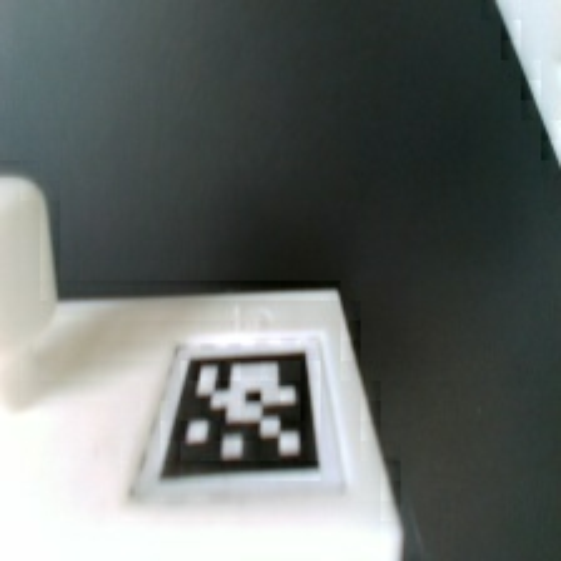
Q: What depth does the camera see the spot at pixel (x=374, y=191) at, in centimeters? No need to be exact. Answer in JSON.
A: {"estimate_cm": 10}
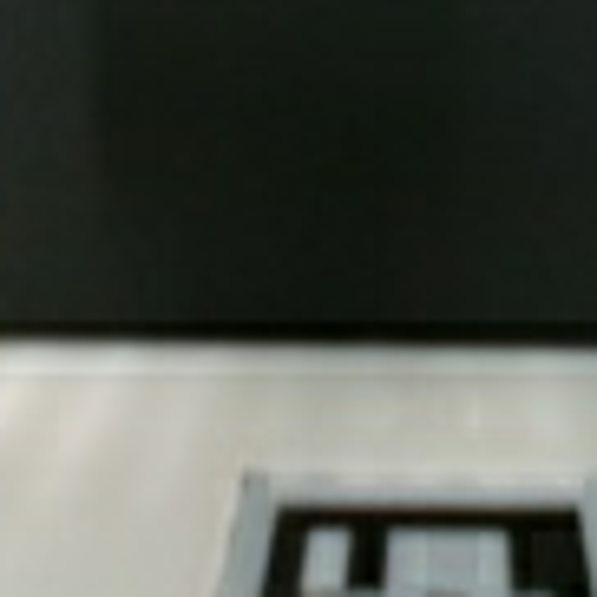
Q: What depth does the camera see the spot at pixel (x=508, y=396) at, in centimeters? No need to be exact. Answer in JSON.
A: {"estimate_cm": 8}
